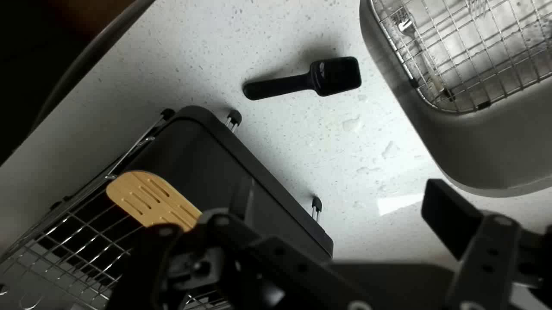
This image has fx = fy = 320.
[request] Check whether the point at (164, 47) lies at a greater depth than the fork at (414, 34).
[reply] No
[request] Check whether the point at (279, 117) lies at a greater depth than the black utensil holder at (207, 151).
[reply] Yes
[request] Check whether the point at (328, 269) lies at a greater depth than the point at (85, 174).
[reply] No
